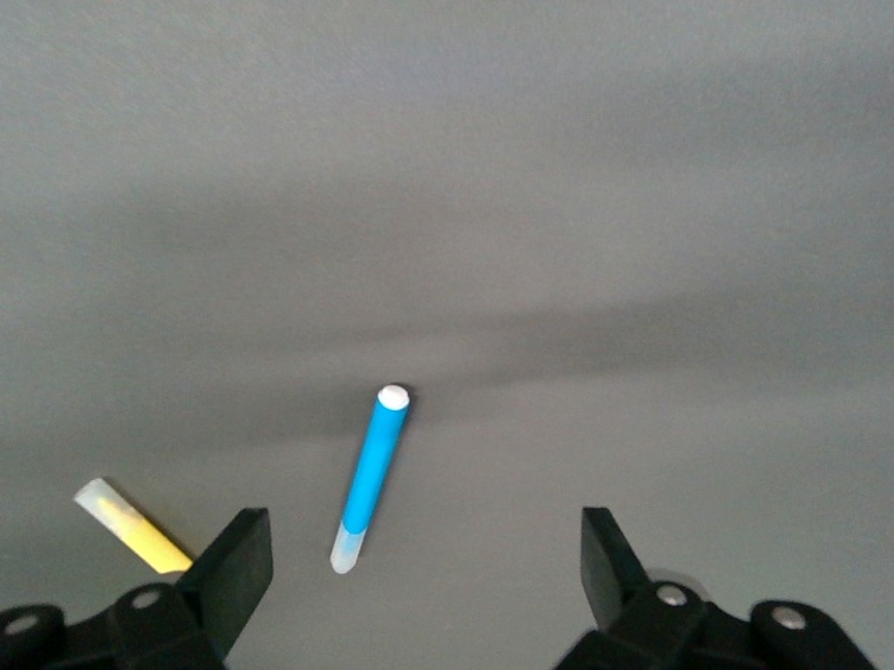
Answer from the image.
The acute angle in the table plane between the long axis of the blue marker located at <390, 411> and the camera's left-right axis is 73 degrees.
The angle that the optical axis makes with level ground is 62 degrees.
